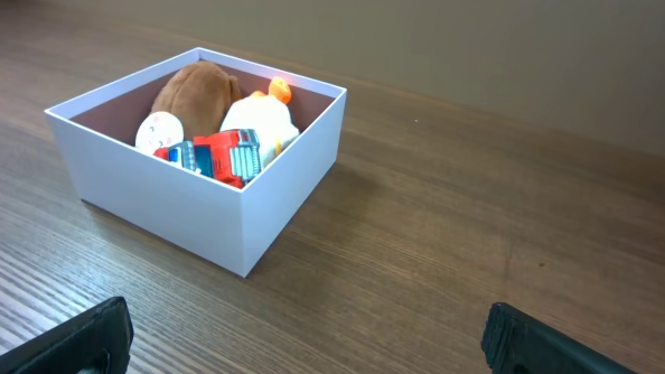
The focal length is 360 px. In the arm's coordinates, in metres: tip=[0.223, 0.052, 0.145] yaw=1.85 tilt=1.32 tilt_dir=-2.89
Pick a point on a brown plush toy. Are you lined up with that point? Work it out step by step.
Brown plush toy: pixel (199, 93)
Where the gripper would land, going straight down: below the picture
Gap right in the picture ≈ -0.106 m
Gap up in the picture ≈ 0.273 m
Picture right, in the arm's axes = (cos(yaw), sin(yaw)) = (cos(1.85), sin(1.85)) = (-0.276, 0.961)
Picture up, in the arm's axes = (-sin(yaw), cos(yaw)) = (-0.961, -0.276)
Move = gap right * picture right + gap up * picture up = -0.106 * (-0.276, 0.961) + 0.273 * (-0.961, -0.276) = (-0.233, -0.177) m
Goal = tip + move = (0.223, 0.052) + (-0.233, -0.177) = (-0.010, -0.125) m
Length of the move = sqrt((-0.233)^2 + (-0.177)^2) = 0.293 m
Lined up (within 0.02 m)? 0.293 >= 0.02, so no
